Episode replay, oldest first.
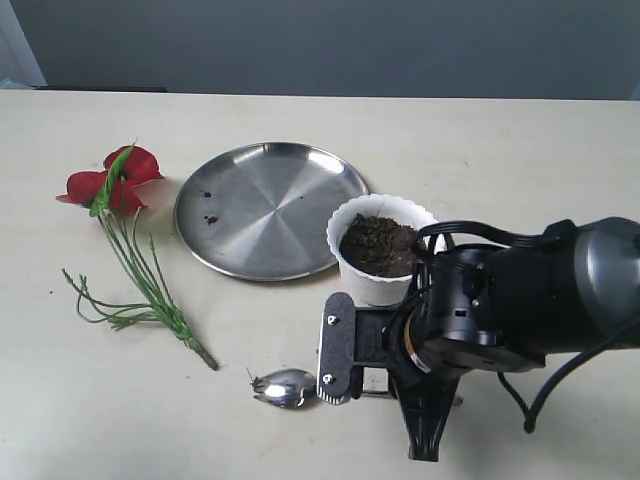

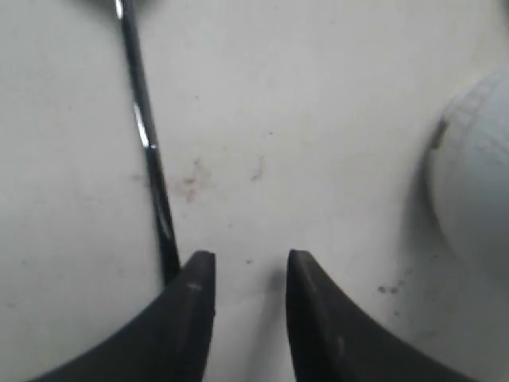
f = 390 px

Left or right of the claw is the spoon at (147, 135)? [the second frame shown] left
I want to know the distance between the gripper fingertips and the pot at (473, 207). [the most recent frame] 2.7 inches
